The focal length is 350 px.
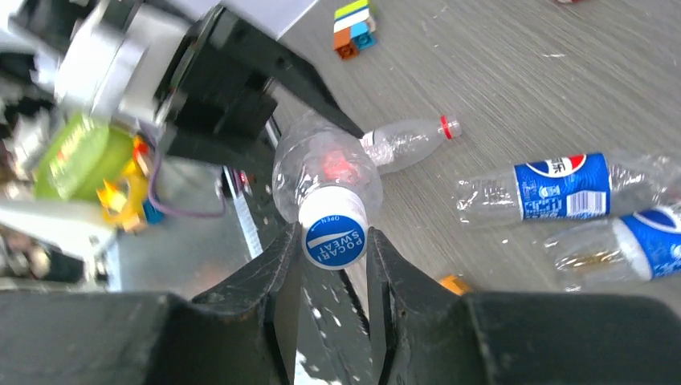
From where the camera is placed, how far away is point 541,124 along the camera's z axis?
16.01 inches

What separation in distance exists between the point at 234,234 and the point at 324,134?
1.443 feet

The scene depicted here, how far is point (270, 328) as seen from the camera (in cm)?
7.0

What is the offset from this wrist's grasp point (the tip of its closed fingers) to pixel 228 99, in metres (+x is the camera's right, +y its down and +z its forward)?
(-0.077, -0.084, 0.095)

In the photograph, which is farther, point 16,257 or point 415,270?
point 16,257

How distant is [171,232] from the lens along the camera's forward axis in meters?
0.695

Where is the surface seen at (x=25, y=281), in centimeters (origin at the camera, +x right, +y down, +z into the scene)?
(-200.1, 55.7, 216.9)

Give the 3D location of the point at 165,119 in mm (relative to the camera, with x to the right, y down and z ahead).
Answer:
(-114, -48, 223)

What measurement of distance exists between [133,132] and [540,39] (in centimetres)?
84.5

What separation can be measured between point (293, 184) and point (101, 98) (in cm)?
10.1

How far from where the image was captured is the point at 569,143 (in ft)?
1.262

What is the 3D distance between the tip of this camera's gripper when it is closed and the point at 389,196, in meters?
0.336

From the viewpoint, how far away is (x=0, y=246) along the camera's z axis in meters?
2.193

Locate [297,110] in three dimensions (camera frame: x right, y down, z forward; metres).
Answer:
(-0.080, -0.148, 0.616)

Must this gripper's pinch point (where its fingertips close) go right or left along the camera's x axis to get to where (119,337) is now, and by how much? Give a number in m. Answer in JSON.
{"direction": "left", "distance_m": 0.017}

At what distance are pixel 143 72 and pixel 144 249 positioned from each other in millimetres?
630

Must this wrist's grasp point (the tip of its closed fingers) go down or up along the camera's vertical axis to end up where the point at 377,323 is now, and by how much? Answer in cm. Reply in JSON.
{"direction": "down", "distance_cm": 1.9}

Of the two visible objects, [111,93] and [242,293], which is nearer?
[242,293]

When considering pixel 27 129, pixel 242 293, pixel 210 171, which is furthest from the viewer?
pixel 27 129

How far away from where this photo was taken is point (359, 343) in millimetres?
435

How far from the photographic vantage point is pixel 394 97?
0.526m

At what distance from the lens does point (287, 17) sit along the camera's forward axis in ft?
2.477

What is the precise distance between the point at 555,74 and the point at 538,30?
0.074 metres

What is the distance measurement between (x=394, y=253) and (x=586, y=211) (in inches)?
12.43

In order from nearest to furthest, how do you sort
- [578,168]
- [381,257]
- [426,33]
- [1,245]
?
1. [381,257]
2. [578,168]
3. [426,33]
4. [1,245]

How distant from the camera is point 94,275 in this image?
744mm

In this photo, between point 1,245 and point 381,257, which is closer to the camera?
point 381,257
